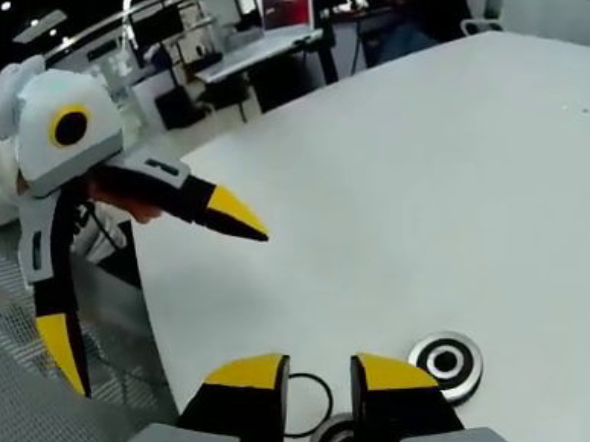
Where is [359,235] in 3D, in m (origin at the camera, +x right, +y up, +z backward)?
(0.054, -0.013, -0.269)

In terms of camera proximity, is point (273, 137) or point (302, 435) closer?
point (302, 435)

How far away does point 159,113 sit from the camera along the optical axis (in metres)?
3.266

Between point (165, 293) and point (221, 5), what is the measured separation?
5362 mm

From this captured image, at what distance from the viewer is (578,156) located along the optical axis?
250mm

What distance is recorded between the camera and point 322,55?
722mm

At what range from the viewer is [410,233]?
0.253 metres

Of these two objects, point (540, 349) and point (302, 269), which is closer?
point (540, 349)

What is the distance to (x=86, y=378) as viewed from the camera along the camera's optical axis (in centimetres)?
13.2

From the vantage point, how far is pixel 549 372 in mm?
129

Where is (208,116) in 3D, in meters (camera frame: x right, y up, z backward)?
(-1.023, 1.189, -3.510)

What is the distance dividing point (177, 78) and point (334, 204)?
3.657m

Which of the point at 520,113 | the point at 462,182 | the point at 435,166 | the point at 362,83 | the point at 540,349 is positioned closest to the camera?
the point at 540,349

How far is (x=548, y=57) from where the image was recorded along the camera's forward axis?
20.33 inches

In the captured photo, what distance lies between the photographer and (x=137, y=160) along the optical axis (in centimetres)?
20.6

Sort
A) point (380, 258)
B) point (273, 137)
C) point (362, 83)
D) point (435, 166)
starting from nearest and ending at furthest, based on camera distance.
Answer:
point (380, 258) → point (435, 166) → point (273, 137) → point (362, 83)

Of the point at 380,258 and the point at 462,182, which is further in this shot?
the point at 462,182

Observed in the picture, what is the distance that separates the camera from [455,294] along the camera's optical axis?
0.197 metres

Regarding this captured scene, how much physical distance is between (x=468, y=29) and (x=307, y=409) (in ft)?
6.900

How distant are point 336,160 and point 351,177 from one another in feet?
0.149

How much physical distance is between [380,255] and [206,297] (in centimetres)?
14.8

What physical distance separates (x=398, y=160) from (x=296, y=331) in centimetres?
22.3

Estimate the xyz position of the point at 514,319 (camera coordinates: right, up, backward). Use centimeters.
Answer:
(13.8, -6.6, -16.5)
